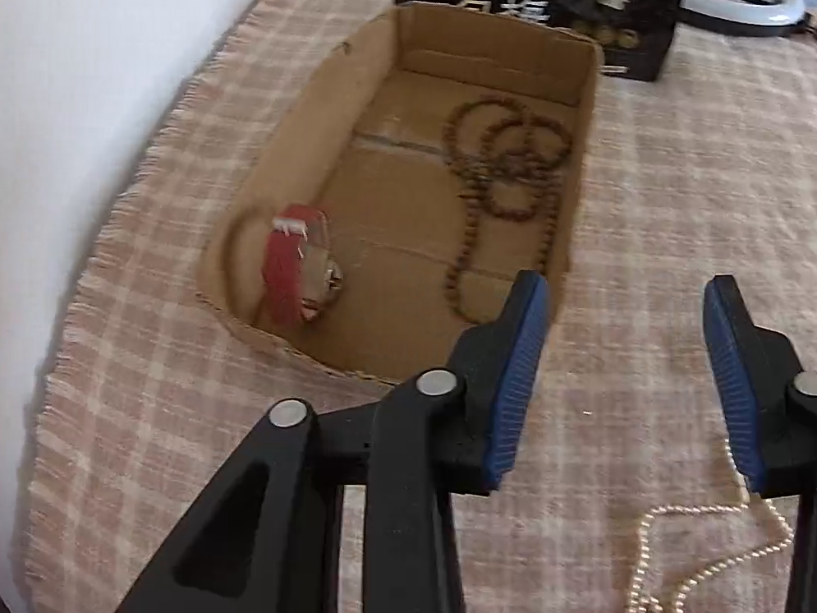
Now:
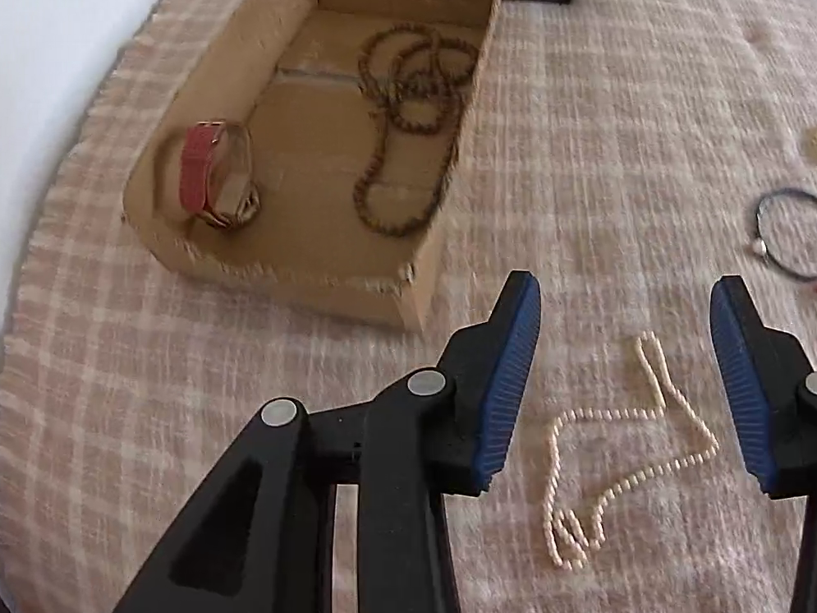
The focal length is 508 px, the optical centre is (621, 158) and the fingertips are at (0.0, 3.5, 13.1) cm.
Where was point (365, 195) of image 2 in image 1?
[457, 282]
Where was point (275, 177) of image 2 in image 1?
[357, 253]
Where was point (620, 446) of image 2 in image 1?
[704, 539]
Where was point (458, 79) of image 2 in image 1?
[552, 163]
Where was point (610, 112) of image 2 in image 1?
[701, 203]
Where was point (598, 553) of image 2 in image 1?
out of view
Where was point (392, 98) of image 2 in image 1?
[482, 178]
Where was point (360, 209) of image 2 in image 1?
[451, 298]
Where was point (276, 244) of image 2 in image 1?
[362, 330]
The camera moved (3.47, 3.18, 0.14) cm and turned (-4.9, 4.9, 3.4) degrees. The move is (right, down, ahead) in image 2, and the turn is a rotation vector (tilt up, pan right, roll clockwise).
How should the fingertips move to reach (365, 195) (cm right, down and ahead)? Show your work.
In image 1: (457, 282)
Lens distortion: too large to triangulate
Depth by eye: about 26.3 cm
Right of the camera: about -14.6 cm
Down from the camera: about 2.1 cm
Offset = (right, down, depth) - fingertips = (-14.6, 2.1, 26.3) - (0.0, 3.5, 13.1) = (-14.6, -1.4, 13.2) cm
If I closed now, would that point be between the fingertips? no
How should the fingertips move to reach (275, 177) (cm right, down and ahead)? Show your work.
In image 1: (357, 253)
Lens distortion: too large to triangulate
Depth by eye: about 25.2 cm
Right of the camera: about -20.7 cm
Down from the camera: about 1.1 cm
Offset = (right, down, depth) - fingertips = (-20.7, 1.1, 25.2) - (0.0, 3.5, 13.1) = (-20.7, -2.4, 12.1) cm
If I closed now, would that point be between the fingertips? no
